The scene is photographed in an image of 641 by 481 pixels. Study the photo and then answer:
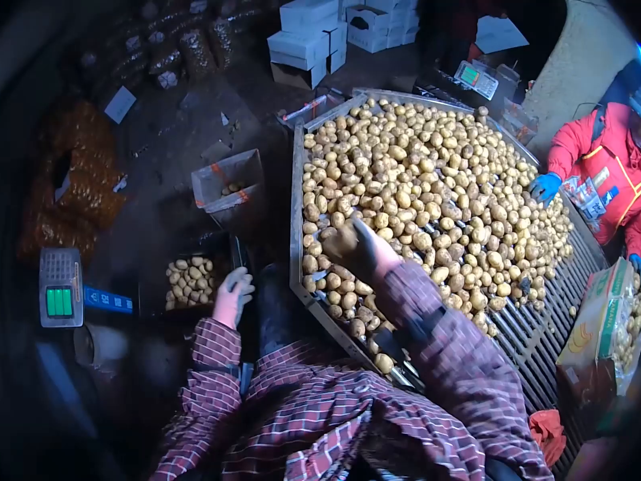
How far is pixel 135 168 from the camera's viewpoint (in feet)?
4.92

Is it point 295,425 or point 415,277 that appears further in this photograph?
point 415,277

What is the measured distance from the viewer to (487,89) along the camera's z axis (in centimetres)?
97.7

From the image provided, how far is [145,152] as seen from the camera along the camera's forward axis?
1534 millimetres

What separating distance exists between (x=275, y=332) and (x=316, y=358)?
0.11 meters

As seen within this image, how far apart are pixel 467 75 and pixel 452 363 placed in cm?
148.1

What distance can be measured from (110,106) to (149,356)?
2079 millimetres

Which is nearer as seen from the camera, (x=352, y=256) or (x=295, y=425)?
(x=295, y=425)

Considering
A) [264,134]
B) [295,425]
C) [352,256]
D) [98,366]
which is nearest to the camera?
[295,425]

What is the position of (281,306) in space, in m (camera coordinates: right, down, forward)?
(-0.088, 0.152, 0.550)

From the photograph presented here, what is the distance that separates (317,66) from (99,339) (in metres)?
2.40

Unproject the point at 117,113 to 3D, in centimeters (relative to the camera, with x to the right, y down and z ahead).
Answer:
(-175.1, -109.6, 136.1)

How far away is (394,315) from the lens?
0.34 metres

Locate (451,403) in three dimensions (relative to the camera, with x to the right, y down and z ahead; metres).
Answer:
(0.166, 0.206, 0.228)

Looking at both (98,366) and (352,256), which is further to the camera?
(98,366)

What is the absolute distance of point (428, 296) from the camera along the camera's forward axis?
329mm

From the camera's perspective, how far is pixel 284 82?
1757 millimetres

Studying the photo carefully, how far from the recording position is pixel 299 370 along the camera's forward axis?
16.90 inches

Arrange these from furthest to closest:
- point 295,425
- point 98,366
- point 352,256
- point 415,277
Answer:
point 98,366 > point 352,256 > point 415,277 > point 295,425

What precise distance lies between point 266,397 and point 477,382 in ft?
1.13

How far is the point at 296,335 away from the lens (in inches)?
20.75

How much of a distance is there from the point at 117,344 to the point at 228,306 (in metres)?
1.27

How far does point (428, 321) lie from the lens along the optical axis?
315mm
